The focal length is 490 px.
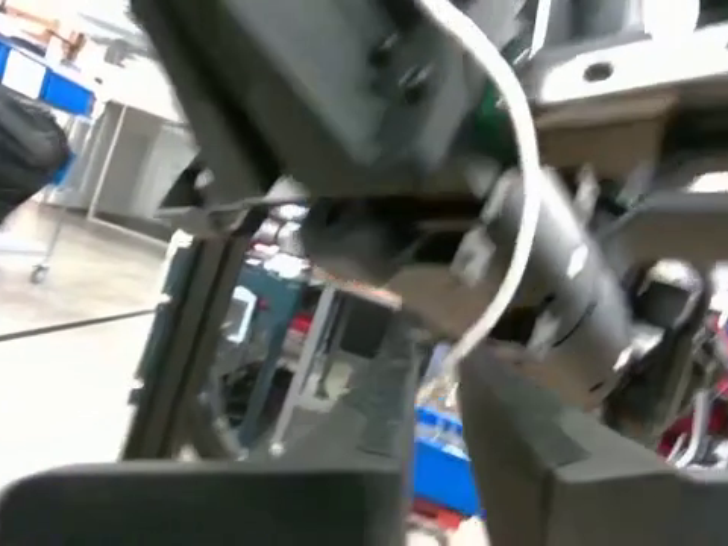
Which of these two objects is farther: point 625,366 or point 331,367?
point 331,367

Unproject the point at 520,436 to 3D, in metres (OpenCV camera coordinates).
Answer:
(0.022, 0.023, 0.069)

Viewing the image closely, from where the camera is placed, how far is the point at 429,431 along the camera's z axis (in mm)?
1893

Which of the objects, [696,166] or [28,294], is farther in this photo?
[28,294]

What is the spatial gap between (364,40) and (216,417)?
36.0 centimetres

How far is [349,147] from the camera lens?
79mm

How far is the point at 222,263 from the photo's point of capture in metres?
0.375

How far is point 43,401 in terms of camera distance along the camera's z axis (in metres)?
2.264

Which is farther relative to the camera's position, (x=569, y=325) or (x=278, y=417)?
(x=278, y=417)

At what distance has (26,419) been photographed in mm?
2089

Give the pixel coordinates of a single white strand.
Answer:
[528,199]

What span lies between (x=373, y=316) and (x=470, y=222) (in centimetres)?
318.3

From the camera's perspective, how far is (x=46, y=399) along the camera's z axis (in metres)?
2.287

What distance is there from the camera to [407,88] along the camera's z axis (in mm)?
78

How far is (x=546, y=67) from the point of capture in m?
0.080

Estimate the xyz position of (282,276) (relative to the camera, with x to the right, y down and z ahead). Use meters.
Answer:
(-0.353, 0.017, 2.179)

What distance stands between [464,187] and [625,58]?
1.25 inches

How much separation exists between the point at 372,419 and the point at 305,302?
225.2 cm

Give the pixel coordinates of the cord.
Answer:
(461, 348)
